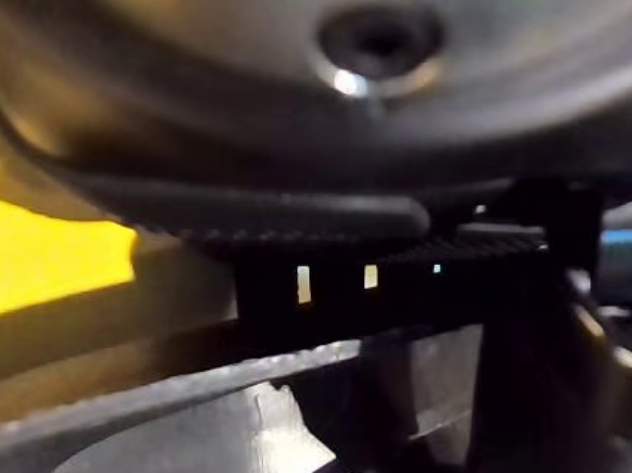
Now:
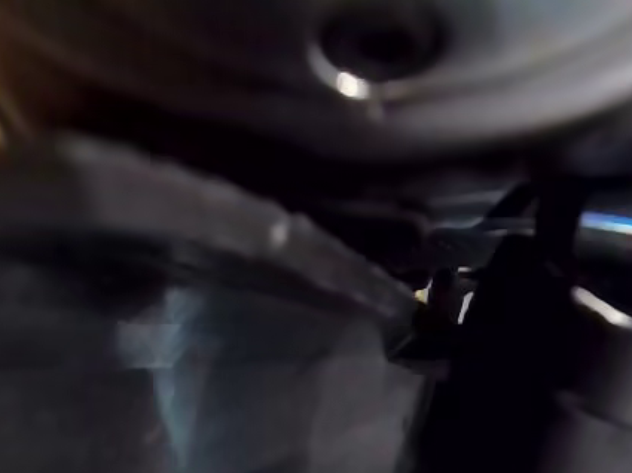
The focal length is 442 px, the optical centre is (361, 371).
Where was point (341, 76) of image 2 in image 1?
moved
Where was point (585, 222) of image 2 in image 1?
moved
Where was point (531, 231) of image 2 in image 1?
on the gripper
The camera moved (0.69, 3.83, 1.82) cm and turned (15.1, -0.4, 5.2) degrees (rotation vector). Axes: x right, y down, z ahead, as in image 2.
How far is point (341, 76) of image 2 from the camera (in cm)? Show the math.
Match in image 1: it moved, so can't triangulate
Depth by eye ~ 3.9 cm
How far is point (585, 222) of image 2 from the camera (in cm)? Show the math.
Match in image 1: it moved, so can't triangulate
Depth by eye ~ 4.8 cm
